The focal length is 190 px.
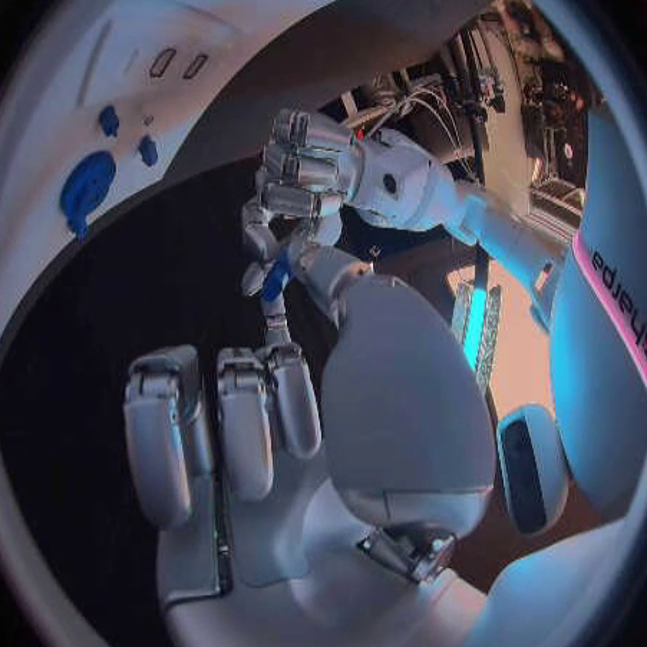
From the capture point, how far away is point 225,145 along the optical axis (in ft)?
0.98

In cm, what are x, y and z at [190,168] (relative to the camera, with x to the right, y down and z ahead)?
(-24.6, -23.2, 26.2)

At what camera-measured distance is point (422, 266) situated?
2.13m

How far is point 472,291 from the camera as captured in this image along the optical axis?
0.44 meters

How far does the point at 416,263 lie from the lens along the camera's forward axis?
2184mm

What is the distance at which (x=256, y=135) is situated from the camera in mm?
362

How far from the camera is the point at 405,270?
7.322 ft

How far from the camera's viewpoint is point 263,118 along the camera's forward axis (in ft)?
0.97

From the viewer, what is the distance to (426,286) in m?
1.99

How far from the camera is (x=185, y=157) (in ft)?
0.70
